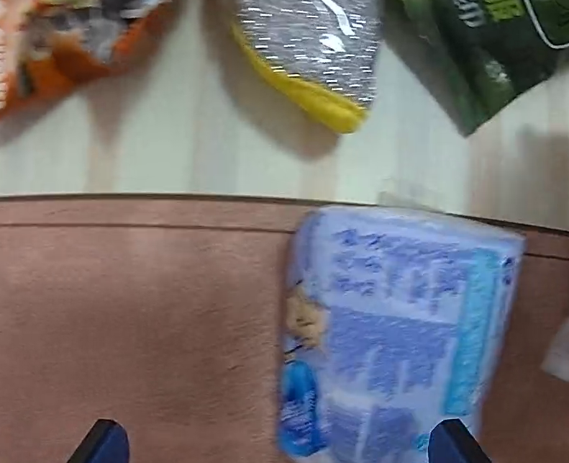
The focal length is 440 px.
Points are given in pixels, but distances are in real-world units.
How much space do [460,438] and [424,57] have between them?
0.137 m

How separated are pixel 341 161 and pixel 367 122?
18 mm

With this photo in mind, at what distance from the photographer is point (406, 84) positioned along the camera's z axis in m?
0.159

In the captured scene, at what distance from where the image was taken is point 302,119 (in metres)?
0.158

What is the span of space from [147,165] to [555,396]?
0.202 m

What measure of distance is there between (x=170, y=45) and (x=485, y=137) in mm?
126

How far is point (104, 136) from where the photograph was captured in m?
0.155

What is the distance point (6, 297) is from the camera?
0.506ft

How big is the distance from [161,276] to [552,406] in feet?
0.598

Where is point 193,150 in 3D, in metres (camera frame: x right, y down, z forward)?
(-0.032, -0.030, 0.157)

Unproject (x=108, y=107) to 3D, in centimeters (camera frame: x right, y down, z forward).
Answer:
(-6.6, -4.9, 15.4)

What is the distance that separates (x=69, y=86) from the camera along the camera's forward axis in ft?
0.478

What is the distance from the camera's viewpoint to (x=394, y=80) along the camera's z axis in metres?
0.159

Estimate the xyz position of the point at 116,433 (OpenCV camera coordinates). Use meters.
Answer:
(-0.039, 0.045, 0.089)

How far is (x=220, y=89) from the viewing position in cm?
15.6

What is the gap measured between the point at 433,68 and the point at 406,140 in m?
0.034

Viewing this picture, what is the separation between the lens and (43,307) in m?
0.155

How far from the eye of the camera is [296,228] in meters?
0.159
